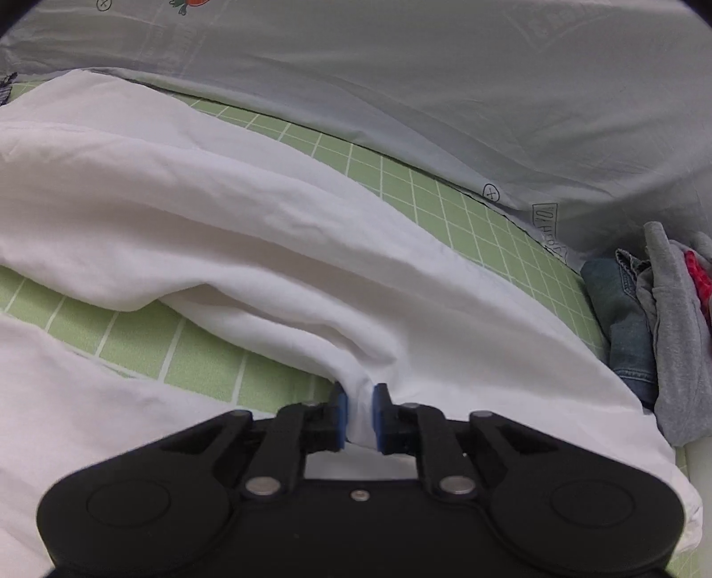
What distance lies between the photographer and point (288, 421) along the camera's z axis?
8.2 cm

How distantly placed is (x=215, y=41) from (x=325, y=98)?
15.9 cm

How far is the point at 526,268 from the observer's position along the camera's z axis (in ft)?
1.179

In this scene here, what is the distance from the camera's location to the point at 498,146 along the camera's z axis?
365 mm

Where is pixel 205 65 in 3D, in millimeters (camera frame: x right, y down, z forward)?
(-190, -293, 285)

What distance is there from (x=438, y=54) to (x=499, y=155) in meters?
0.153

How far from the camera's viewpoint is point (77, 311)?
128mm

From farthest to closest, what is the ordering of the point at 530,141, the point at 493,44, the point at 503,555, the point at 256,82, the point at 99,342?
1. the point at 530,141
2. the point at 256,82
3. the point at 493,44
4. the point at 99,342
5. the point at 503,555

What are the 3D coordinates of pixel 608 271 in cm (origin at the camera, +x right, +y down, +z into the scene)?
(33.6, -5.1, 36.4)

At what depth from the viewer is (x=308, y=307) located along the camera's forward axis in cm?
13.8

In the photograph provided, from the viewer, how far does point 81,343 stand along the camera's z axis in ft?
0.400

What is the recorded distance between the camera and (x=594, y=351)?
1.102ft

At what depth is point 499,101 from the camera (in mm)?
322

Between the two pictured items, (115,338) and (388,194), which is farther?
(388,194)

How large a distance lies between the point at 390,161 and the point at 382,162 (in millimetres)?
14

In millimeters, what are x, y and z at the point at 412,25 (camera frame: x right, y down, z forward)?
(54, -311, 261)

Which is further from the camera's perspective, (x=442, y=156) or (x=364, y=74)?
(x=442, y=156)

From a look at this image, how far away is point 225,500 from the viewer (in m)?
0.048

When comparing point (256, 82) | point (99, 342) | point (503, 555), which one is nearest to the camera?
point (503, 555)

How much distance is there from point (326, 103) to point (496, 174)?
0.237 metres

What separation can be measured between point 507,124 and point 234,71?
341 millimetres

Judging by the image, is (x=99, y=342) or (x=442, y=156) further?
(x=442, y=156)

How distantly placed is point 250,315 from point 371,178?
0.235 m
